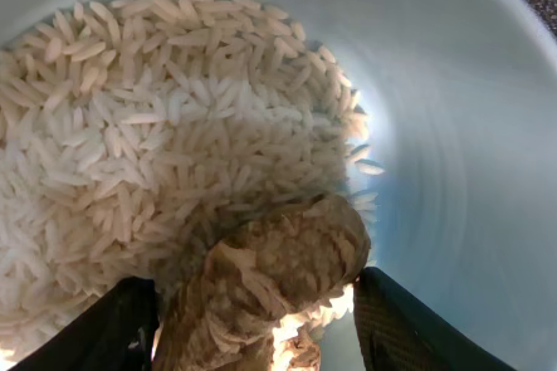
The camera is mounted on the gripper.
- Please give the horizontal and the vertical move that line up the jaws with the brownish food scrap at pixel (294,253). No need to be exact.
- right: 9mm; up: 16mm
